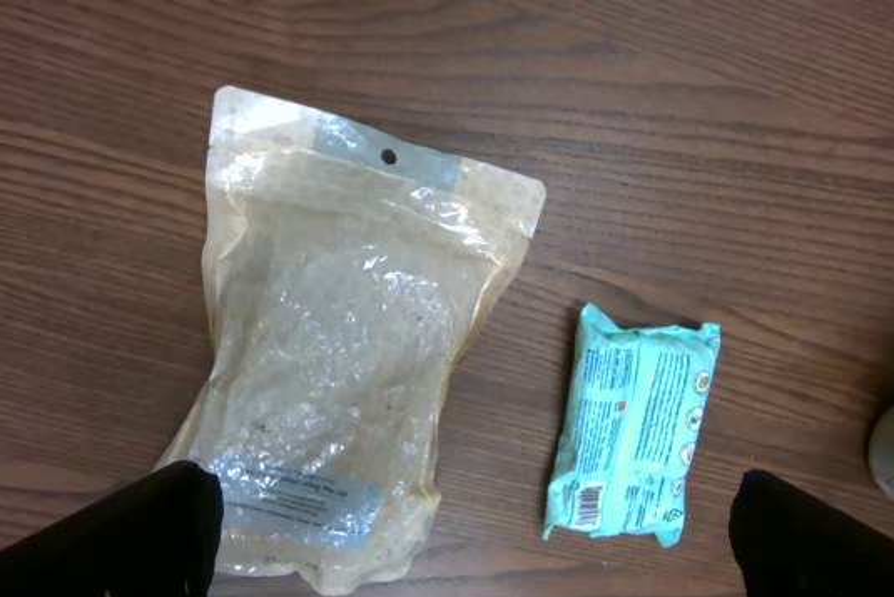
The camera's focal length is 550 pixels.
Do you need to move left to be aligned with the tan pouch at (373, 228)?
Yes.
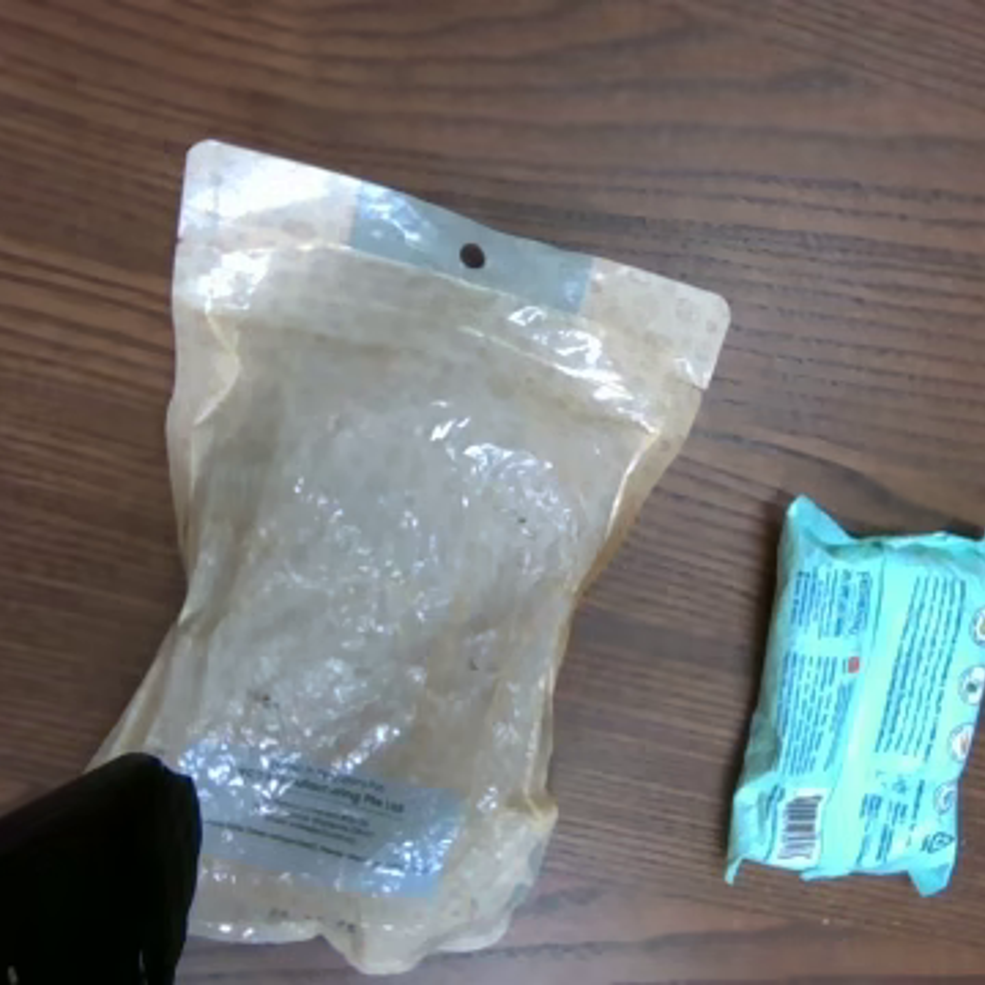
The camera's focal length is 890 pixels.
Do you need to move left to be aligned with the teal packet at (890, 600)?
No.
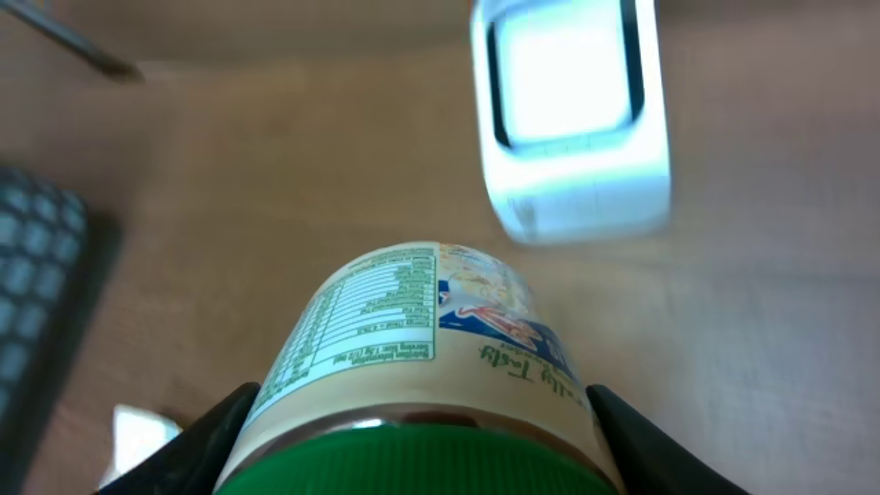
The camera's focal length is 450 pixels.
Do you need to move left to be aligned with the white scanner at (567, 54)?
No.
